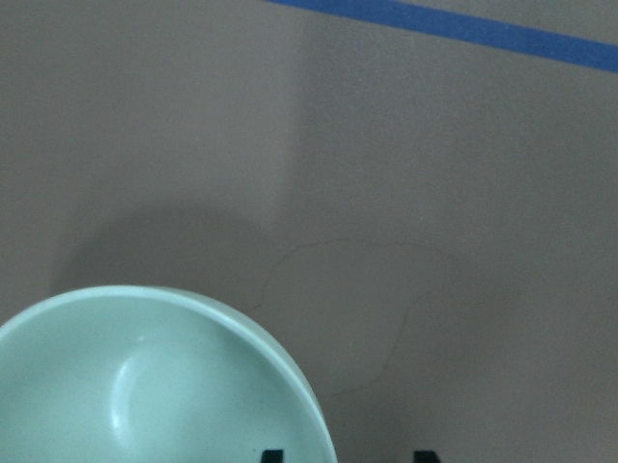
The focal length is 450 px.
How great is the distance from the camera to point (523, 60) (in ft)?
0.582

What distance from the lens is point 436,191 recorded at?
184 millimetres

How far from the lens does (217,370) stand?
189mm

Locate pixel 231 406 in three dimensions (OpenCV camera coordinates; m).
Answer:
(-0.033, 0.075, 0.190)

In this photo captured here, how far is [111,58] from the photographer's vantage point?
0.192 metres

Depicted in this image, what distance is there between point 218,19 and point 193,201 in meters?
0.077

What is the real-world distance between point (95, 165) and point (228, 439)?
13.2 centimetres

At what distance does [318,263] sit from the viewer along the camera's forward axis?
0.190 meters

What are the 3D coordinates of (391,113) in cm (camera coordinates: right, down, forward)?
(3.4, -4.8, 18.3)

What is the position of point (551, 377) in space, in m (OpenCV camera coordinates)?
(0.101, 0.062, 0.185)

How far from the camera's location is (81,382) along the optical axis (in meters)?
0.180

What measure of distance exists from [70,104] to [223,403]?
0.146 meters

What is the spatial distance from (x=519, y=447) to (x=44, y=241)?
0.738ft

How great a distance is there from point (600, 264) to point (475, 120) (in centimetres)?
7.8

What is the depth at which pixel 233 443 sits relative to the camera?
0.190 m

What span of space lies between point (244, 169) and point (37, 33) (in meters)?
0.110

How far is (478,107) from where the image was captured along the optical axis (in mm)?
180

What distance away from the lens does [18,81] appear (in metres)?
0.196
